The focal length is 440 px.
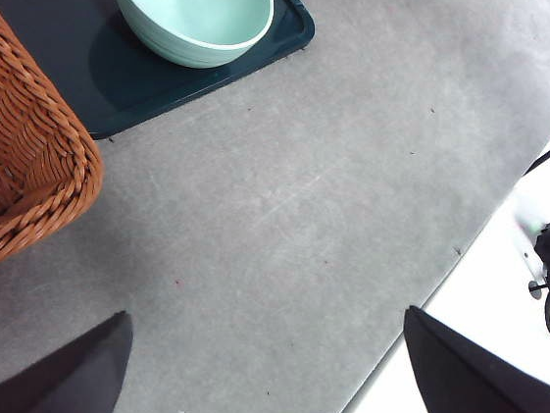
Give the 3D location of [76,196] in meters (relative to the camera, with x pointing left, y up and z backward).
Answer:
(0.102, 0.005, -0.230)

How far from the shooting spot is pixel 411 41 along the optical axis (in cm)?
52.6

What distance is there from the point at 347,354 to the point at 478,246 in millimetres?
202

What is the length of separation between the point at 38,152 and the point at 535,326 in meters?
0.466

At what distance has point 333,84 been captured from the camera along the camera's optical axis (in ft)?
1.443

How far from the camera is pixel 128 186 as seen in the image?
1.010 ft

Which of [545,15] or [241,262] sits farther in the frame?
[545,15]

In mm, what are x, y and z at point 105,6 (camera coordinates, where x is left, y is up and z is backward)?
(131, 154, -347)

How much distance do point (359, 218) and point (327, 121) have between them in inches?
3.81

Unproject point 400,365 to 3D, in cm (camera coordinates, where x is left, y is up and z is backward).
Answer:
(-10.1, -12.8, -36.0)

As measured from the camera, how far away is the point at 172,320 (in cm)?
28.9

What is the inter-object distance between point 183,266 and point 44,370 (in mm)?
218

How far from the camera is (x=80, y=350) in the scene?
0.097 meters

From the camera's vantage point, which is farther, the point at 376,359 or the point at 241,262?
the point at 376,359

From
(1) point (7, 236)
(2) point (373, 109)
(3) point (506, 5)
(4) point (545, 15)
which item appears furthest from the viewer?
(4) point (545, 15)

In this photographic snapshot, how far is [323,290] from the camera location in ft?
1.149

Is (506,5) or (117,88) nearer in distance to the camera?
(117,88)

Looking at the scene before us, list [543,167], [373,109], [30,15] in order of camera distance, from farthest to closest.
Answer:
[543,167] → [373,109] → [30,15]

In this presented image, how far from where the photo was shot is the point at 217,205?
1.095 feet

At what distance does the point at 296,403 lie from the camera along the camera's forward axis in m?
0.308

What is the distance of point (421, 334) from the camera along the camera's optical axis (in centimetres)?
10.8

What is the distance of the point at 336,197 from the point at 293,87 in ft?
0.364

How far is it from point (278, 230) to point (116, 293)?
131 mm
